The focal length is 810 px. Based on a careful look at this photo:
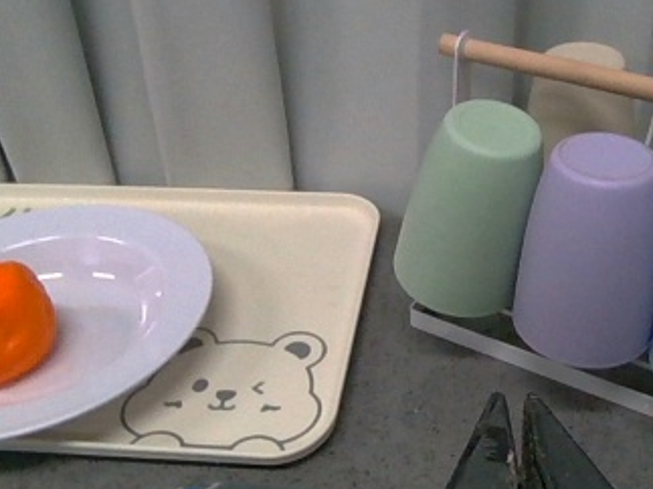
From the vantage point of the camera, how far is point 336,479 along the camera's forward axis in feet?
1.432

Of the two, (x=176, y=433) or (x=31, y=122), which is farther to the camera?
(x=31, y=122)

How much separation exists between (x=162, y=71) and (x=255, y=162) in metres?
0.100

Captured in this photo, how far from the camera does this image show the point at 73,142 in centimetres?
66.6

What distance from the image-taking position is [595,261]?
37.7cm

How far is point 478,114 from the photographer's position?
1.396 feet

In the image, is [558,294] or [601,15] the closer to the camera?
[558,294]

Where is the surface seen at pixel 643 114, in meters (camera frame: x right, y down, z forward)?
(0.192, -0.079, 0.466)

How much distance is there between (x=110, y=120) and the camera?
2.201 feet

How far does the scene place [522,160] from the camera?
0.398m

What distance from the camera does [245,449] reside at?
457mm

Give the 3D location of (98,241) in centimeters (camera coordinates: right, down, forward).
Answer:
(-16.0, -0.2, 59.5)

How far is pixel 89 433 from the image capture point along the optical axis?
478 mm

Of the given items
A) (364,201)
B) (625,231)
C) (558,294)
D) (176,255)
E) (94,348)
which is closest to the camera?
(625,231)

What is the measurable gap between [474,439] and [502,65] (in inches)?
16.21

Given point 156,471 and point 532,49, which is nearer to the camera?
point 156,471

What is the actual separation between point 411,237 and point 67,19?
32.5 centimetres

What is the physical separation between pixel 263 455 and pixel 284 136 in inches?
11.04

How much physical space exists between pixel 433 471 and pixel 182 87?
1.115 feet

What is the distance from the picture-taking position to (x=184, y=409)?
0.487 metres

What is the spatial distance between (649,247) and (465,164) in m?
0.100

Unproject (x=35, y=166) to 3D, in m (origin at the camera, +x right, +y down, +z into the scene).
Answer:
(-0.234, -0.063, 0.684)

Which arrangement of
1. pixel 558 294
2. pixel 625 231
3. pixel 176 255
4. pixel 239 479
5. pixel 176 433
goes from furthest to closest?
pixel 176 255
pixel 176 433
pixel 239 479
pixel 558 294
pixel 625 231
